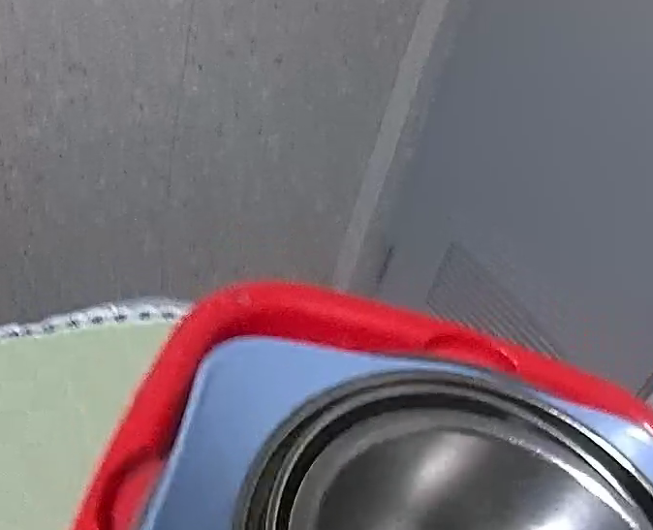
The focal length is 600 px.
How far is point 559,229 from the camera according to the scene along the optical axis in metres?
1.137

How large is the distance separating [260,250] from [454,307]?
497 millimetres

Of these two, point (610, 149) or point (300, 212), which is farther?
point (300, 212)

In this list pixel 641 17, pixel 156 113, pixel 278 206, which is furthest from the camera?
pixel 278 206

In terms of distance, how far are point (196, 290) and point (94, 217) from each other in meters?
0.367

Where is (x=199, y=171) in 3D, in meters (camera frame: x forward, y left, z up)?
(1.279, 0.270, 0.210)

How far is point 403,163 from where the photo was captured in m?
1.472

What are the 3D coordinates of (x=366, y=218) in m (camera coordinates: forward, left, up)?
(1.581, -0.103, 0.124)

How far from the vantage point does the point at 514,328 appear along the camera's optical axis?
1.263m

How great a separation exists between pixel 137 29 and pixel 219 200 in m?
0.463

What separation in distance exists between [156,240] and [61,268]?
220 millimetres

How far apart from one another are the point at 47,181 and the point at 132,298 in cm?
39.7

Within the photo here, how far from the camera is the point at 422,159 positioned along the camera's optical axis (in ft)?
4.640

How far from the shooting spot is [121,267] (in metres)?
1.304

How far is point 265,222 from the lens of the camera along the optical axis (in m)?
1.465

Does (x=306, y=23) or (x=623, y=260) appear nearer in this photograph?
(x=623, y=260)

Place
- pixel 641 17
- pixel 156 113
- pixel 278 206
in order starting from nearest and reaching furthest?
pixel 641 17 < pixel 156 113 < pixel 278 206

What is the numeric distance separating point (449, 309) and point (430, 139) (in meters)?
0.410

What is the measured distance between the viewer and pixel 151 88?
1096 mm

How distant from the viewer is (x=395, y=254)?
5.061ft

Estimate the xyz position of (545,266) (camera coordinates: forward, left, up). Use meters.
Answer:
(1.175, -0.442, 0.013)

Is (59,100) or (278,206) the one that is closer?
(59,100)

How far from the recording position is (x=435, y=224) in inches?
55.66
